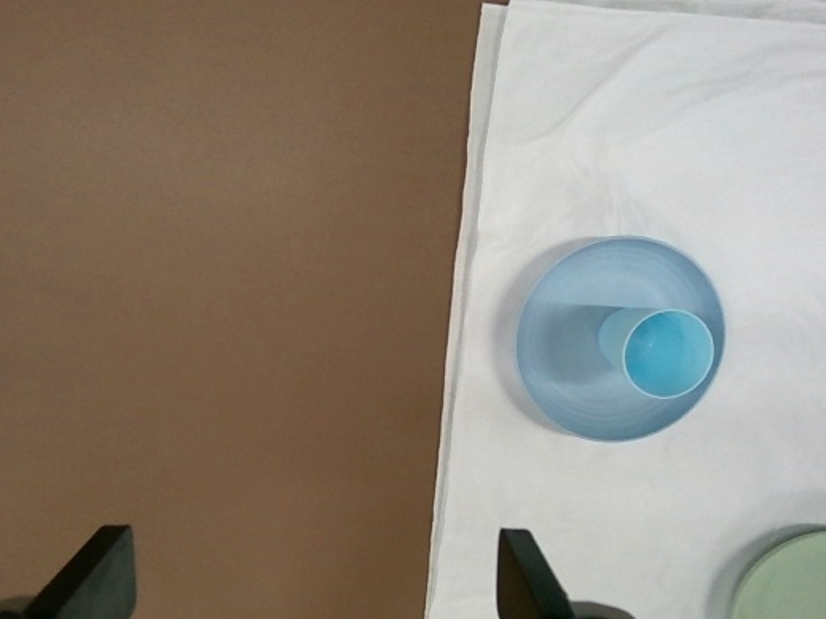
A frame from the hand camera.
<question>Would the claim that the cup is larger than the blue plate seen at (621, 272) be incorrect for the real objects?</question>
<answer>yes</answer>
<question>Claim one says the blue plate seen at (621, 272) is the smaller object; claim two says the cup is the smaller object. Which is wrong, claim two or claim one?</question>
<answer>claim one</answer>
